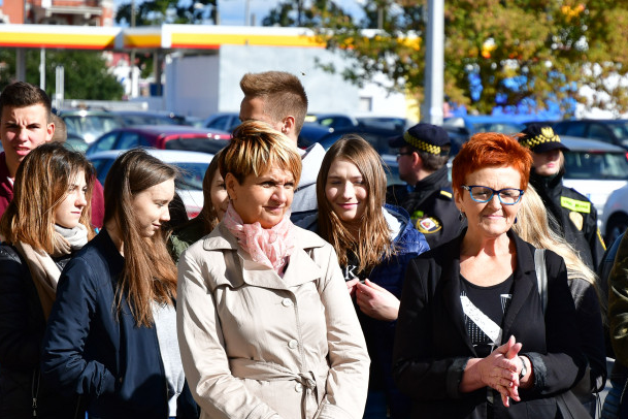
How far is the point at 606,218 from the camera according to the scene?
119ft

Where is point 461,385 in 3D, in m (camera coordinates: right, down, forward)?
(0.48, 0.58, 7.65)

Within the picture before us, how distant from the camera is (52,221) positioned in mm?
9133

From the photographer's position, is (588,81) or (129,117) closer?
(588,81)

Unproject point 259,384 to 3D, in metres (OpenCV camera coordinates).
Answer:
(-0.17, 0.55, 7.37)

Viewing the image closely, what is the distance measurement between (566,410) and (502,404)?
0.27m

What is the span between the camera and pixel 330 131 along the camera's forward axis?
45.8 metres

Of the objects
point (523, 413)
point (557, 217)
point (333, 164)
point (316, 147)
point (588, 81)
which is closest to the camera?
point (523, 413)

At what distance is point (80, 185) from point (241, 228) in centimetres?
176

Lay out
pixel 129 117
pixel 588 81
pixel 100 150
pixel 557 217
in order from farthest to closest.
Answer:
pixel 129 117 → pixel 588 81 → pixel 100 150 → pixel 557 217

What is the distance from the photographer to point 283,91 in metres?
10.6

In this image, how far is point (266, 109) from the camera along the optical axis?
34.4ft

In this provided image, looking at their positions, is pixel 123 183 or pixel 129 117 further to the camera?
pixel 129 117

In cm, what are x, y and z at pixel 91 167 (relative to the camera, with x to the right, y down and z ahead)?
(-90, -17, 943)

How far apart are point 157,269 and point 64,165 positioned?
0.71m

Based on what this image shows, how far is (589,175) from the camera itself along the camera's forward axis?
39133 millimetres

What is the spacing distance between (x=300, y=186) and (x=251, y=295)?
349 centimetres

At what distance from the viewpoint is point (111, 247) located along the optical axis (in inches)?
342

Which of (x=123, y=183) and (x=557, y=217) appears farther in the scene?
(x=557, y=217)

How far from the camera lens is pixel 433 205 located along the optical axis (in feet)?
39.1

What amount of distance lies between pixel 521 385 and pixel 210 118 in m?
68.9

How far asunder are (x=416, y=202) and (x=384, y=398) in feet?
10.4

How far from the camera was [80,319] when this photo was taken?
8340 mm
